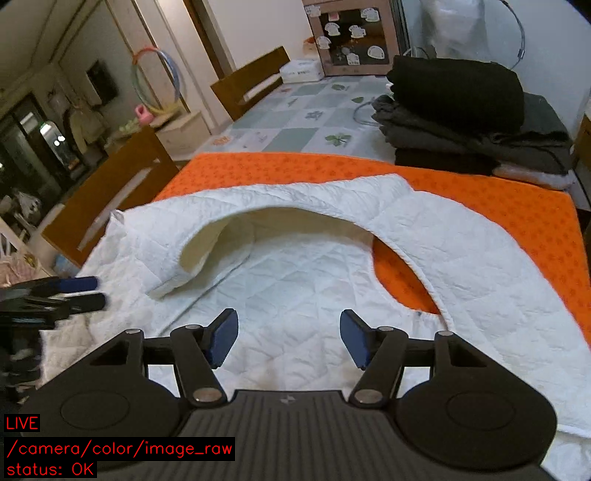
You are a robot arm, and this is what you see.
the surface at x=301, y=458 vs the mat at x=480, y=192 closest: the surface at x=301, y=458
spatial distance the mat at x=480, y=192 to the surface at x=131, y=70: 386 cm
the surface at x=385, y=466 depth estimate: 4 cm
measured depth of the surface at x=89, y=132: 347 cm
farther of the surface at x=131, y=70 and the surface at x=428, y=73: the surface at x=131, y=70
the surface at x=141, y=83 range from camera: 262 cm
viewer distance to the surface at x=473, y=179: 33 cm
